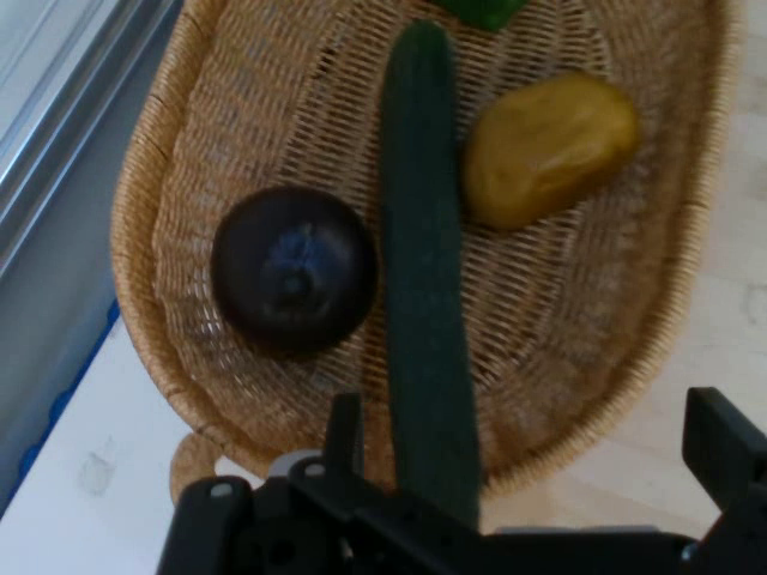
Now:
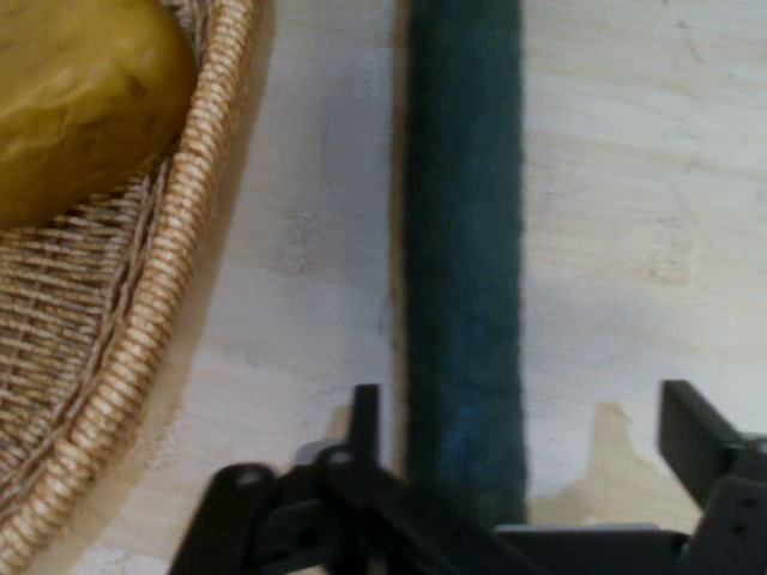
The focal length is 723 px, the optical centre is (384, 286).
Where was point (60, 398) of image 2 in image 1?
[543, 333]
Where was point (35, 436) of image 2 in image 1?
[526, 354]
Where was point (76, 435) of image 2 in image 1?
[645, 358]
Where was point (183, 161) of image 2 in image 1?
[691, 212]
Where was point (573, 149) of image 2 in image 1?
out of view
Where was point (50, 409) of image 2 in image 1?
[536, 338]
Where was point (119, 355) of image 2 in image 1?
[664, 319]
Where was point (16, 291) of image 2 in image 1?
[506, 263]
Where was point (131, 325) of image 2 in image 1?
[668, 303]
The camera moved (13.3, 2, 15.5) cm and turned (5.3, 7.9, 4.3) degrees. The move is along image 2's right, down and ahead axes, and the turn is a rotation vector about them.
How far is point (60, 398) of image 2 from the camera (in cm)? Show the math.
Match in image 1: (543, 333)
Lens distortion: small
Corrected for the turn = (543, 333) rotated by (-5.3, -7.9, -4.3) degrees = (447, 391)
Parallax in x = 447 − 60 = 387 px
Pixels from centre = 447 − 384 = 63 px
Depth = (focal length × move right − pixels from centre × move ahead) ÷ parallax = (723 × 13.3 − 63 × 15.5) ÷ 387 = (9615.9 − 976.5) ÷ 387 = 8639.4 ÷ 387 = 22.3 cm
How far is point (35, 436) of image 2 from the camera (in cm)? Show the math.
Match in image 1: (526, 354)
Lens distortion: small
Corrected for the turn = (526, 354) rotated by (-5.3, -7.9, -4.3) degrees = (433, 413)
Parallax in x = 433 − 35 = 398 px
Pixels from centre = 433 − 384 = 49 px
Depth = (focal length × move right − pixels from centre × move ahead) ÷ parallax = (723 × 13.3 − 49 × 15.5) ÷ 398 = (9615.9 − 759.5) ÷ 398 = 8856.4 ÷ 398 = 22.3 cm
